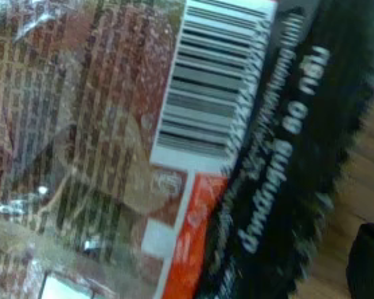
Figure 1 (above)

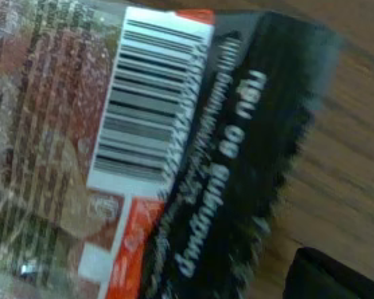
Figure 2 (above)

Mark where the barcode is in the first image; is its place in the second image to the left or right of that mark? Left
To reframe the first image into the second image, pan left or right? Right
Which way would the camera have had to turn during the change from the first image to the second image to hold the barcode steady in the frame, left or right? Left
